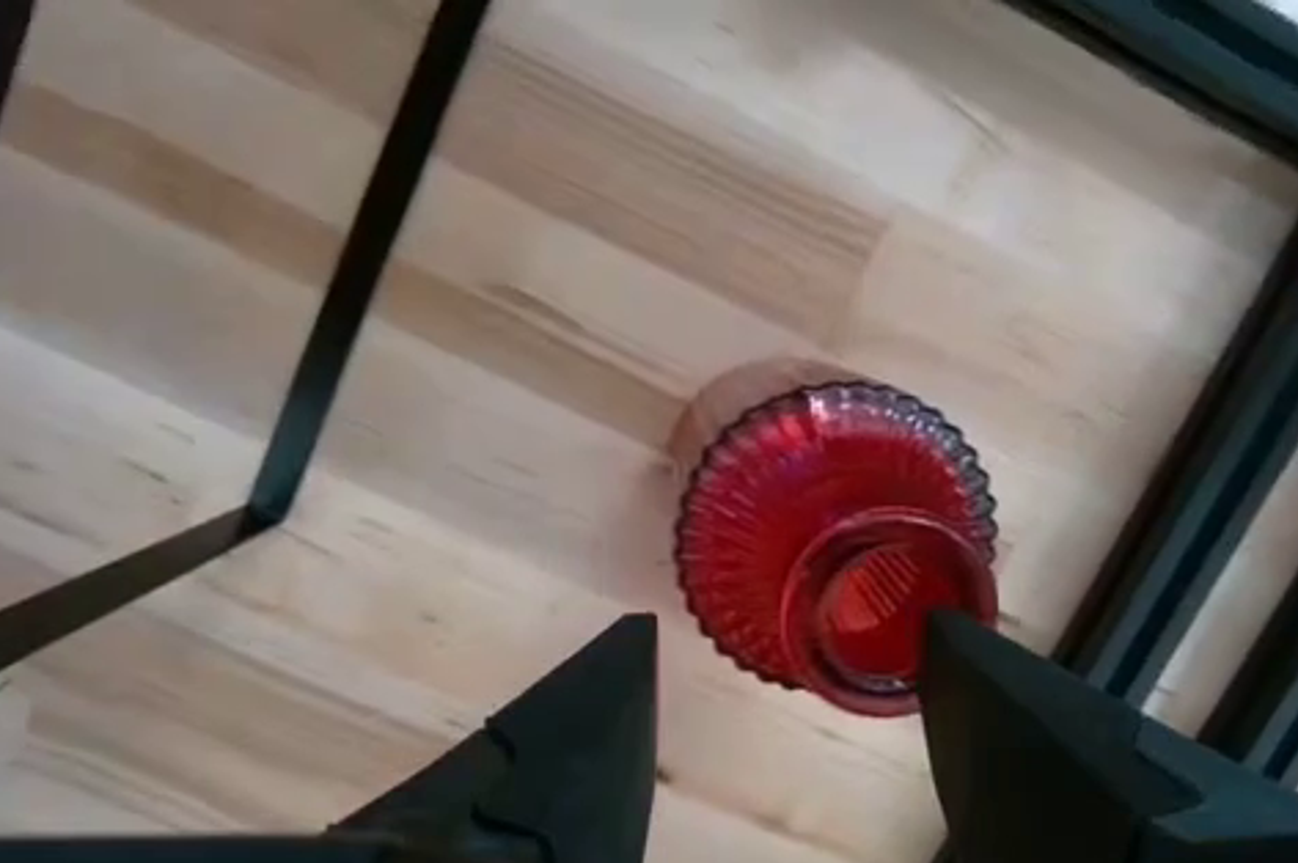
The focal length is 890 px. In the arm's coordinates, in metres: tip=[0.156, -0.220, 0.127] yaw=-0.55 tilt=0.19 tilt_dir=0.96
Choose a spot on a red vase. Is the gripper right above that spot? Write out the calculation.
Red vase: at (834, 537)
Spot straight below the gripper: (781, 609)
Gap right in the image ≈ 0.008 m
Gap up in the image ≈ 0.011 m
Image right, in the arm's axes = (cos(yaw), sin(yaw)) = (cos(-0.55), sin(-0.55)) = (0.853, -0.523)
Image up, in the arm's axes = (-sin(yaw), cos(yaw)) = (0.523, 0.853)
Move = gap right × image right + gap up × image up = 0.008 × (0.853, -0.523) + 0.011 × (0.523, 0.853) = (0.013, 0.005) m
New position = tip + move = (0.156, -0.220) + (0.013, 0.005) = (0.169, -0.215) m
Length of the move = √(0.013² + 0.005²) = 0.014 m
Lined up (within 0.02 m)? 0.014 < 0.02, so yes
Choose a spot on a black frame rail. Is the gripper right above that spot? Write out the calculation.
Black frame rail: at (1219, 507)
Spot straight below the gripper: (781, 609)
Gap right in the image ≈ 0.131 m
Gap up in the image ≈ -0.007 m (measured parallel to the ground, though from here the point appears above the landing spot)
Image right, in the arm's axes = (cos(yaw), sin(yaw)) = (cos(-0.55), sin(-0.55)) = (0.853, -0.523)
Image up, in the arm's axes = (-sin(yaw), cos(yaw)) = (0.523, 0.853)
Move = gap right × image right + gap up × image up = 0.131 × (0.853, -0.523) + (-0.007) × (0.523, 0.853) = (0.108, -0.074) m
New position = tip + move = (0.156, -0.220) + (0.108, -0.074) = (0.264, -0.294) m
Length of the move = √(0.108² + (-0.074)²) = 0.131 m
Lined up (within 0.02 m)? 0.131 ≥ 0.02, so no
